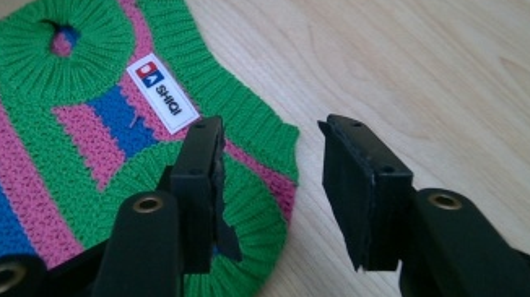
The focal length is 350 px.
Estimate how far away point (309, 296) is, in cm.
12.6
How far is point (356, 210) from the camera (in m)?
0.076
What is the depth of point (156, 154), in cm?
14.1
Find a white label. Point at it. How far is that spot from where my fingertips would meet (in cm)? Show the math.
Where the fingertips would meet: at (272, 138), depth ≈ 11.2 cm
White label: at (155, 81), depth ≈ 15.6 cm
Forward = object depth - fingertip depth = 15.6 - 11.2 = 4.4 cm
Right of the fingertips ≈ -4.8 cm
Down from the fingertips ≈ -2.3 cm
Straight-line distance = sqrt(forward^2 + right^2 + down^2) = sqrt(4.4^2 + (-4.8)^2 + (-2.3)^2) = 6.9 cm
